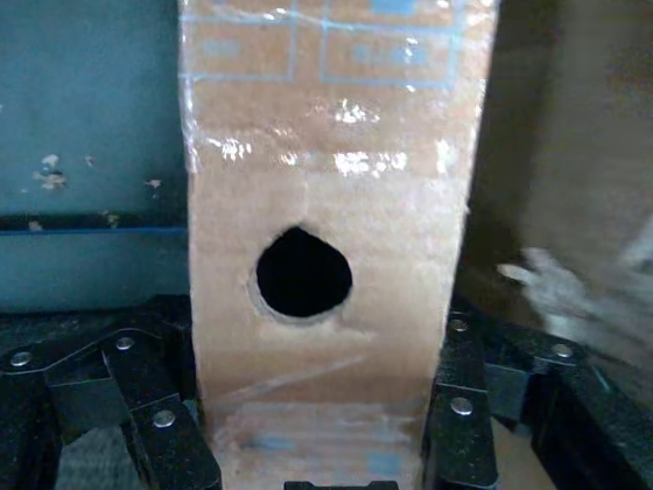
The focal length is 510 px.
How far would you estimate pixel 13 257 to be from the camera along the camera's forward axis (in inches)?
8.82

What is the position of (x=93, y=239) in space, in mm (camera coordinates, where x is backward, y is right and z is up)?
(-230, -110, 2)

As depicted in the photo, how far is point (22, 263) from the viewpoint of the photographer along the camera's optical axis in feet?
0.74

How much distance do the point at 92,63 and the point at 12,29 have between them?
3.6cm

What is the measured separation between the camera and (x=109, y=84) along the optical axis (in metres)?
0.22

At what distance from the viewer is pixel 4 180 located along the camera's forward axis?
225 millimetres

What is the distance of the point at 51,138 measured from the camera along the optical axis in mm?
225

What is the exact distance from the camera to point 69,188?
231 mm

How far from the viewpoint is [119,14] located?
21.7 centimetres

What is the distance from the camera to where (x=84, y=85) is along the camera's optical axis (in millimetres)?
222

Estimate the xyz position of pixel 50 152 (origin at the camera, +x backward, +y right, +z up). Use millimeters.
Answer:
(-226, -128, 43)
